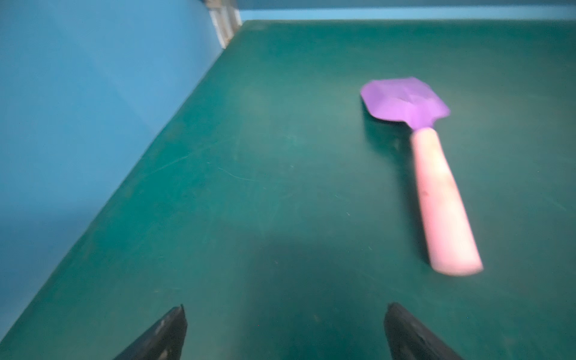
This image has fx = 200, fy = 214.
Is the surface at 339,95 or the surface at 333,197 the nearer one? The closer one is the surface at 333,197.
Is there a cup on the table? No, there is no cup on the table.
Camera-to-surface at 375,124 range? Its depth is about 20.3 cm.
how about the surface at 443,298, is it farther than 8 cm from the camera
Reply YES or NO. YES.
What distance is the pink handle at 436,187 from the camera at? The depth is 13.6 cm.
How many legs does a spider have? Eight legs
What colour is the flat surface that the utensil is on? Dark green
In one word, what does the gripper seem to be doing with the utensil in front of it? Reaching
